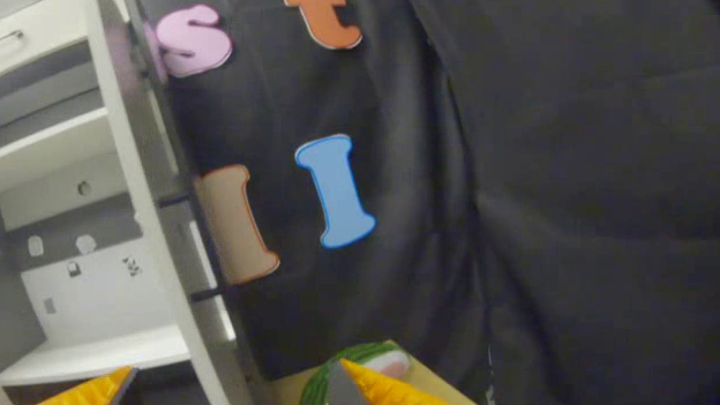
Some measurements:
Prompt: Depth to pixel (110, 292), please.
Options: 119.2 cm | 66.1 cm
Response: 66.1 cm

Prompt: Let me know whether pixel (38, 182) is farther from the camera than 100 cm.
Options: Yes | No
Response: No

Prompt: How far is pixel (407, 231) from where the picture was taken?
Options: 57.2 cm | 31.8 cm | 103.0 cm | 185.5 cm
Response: 103.0 cm

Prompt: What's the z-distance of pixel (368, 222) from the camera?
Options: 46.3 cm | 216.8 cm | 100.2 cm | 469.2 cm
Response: 100.2 cm

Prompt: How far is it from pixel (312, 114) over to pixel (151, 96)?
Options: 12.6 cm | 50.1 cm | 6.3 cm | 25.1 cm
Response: 50.1 cm

